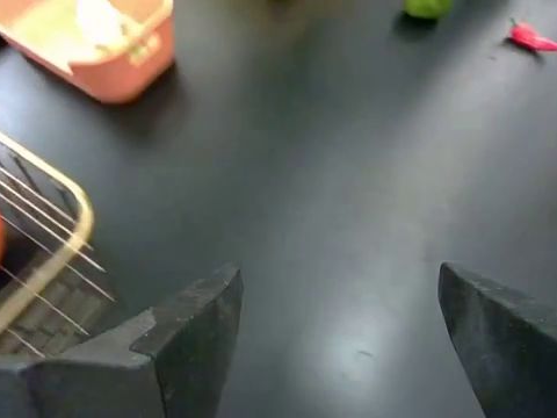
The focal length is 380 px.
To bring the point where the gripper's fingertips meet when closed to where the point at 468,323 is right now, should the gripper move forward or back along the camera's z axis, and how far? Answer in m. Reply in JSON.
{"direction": "back", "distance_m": 0.023}

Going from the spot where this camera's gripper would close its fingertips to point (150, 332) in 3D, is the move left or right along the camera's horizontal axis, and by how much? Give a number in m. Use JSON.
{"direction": "left", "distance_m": 0.041}

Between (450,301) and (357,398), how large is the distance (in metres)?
0.185

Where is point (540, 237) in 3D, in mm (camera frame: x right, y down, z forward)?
(221, 24, 299)

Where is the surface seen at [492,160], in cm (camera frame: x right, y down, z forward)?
(19.6, -4.4, 32.8)

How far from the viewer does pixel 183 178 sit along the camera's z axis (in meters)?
0.312

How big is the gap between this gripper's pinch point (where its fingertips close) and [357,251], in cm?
18.7

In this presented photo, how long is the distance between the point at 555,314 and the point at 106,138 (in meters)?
0.332

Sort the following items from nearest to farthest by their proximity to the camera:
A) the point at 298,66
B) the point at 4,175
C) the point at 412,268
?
the point at 412,268 → the point at 4,175 → the point at 298,66

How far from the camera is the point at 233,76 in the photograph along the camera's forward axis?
14.05 inches

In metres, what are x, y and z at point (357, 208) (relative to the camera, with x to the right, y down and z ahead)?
(0.066, 0.000, 0.305)

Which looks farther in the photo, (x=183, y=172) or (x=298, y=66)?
(x=298, y=66)

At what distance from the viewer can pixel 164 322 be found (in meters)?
0.071

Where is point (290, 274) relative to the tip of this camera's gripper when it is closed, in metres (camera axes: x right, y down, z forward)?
(-0.009, 0.029, 0.173)

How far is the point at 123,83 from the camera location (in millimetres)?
315

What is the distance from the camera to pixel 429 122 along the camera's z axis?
0.343m

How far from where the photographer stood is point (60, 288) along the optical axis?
0.895ft

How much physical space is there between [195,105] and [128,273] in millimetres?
156

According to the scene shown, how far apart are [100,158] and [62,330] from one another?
0.134m

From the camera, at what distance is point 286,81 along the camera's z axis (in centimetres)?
35.6

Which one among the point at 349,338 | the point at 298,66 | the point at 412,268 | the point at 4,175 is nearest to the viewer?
the point at 349,338

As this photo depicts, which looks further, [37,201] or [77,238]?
[37,201]

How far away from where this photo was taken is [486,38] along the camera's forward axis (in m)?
0.392

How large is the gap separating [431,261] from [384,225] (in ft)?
0.150

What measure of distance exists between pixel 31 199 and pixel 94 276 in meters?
0.083

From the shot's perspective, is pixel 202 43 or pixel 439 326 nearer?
pixel 439 326

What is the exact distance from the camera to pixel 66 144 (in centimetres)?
32.1
